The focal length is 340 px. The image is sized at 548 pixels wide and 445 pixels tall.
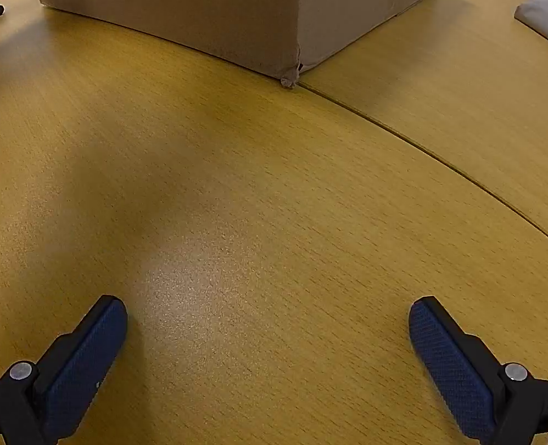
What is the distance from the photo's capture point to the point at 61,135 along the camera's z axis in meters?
0.17

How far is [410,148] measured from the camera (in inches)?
6.33

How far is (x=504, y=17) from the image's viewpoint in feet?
1.00

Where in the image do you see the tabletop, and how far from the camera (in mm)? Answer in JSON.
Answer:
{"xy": [273, 179], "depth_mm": 149}

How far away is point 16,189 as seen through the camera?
0.479 ft

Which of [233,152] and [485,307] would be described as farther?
[233,152]

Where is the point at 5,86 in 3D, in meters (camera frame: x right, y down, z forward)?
(-0.232, -0.113, 0.205)

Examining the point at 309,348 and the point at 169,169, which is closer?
the point at 309,348

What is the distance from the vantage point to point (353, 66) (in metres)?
0.20

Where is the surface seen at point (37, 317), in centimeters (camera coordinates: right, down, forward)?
(-9.7, 4.1, 11.1)

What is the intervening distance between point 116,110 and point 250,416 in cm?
17.5

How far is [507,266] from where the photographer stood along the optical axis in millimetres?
124

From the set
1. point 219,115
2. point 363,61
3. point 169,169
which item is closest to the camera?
point 169,169

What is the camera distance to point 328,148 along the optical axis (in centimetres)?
16.0

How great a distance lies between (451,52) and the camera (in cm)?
22.4

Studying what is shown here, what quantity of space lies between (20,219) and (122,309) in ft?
0.28

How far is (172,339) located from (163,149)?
0.306 ft

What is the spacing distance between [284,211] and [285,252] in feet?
0.06
